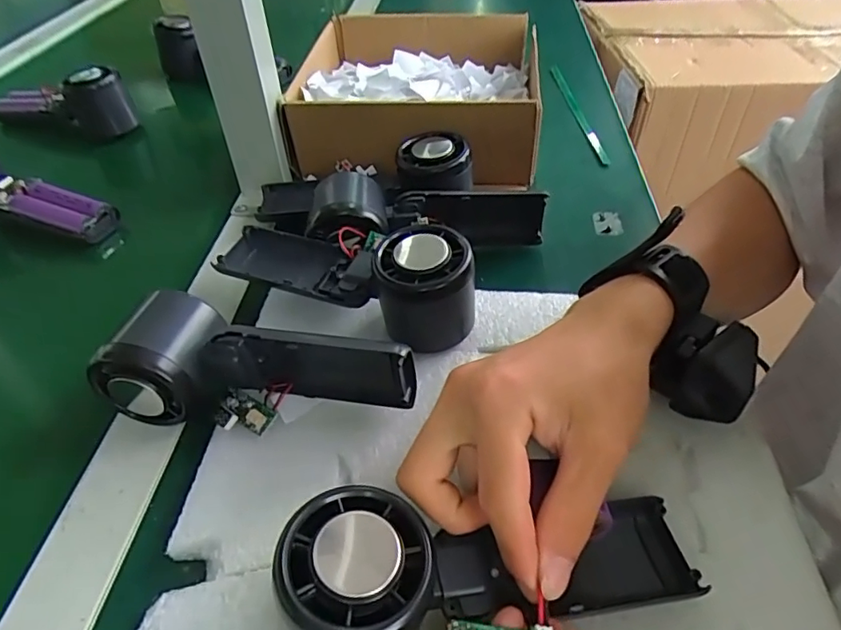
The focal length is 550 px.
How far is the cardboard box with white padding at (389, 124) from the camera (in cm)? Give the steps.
Opposite edges: (280, 104), (541, 104)
Physical size ≈ 23.9 cm
Apparent size = 541 - 280 = 261 px
Depth = focal length × physical size / apparent size = 550 × 23.9 / 261 = 50.4 cm
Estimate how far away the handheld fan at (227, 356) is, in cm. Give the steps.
Opposite edges: (113, 336), (410, 408)
Physical size ≈ 16.0 cm
Apparent size = √((410 - 113)² + (408 - 336)²) = 306 px
Depth = focal length × physical size / apparent size = 550 × 16.0 / 306 = 28.8 cm
